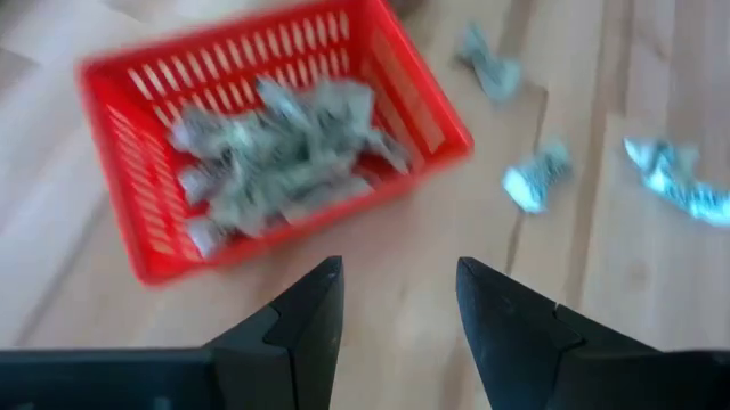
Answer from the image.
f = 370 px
the point at 301,349 depth estimate ... 6.2 cm.
deeper of the point at 335,334 and the point at 362,133 ... The point at 362,133.
distance from camera to the point at 654,329 ... 20.9 cm.
the point at 147,129 depth value ... 19.7 cm.
the point at 38,83 distance from lens ... 22.1 cm.
distance from camera to the point at 567,215 ... 22.7 cm.
